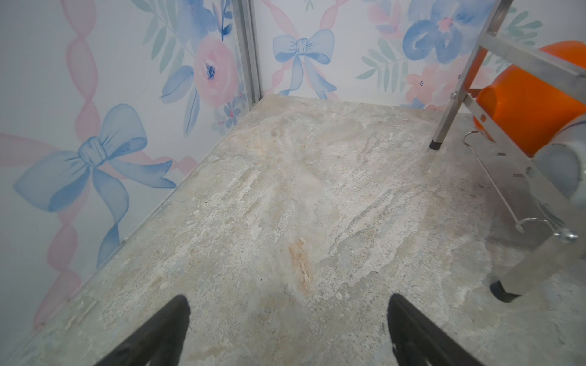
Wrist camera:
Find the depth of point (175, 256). 22.9 cm
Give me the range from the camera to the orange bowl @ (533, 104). 21.4 cm
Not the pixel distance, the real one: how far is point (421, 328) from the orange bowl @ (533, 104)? 28.3 cm
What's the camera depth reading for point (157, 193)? 33.8 cm
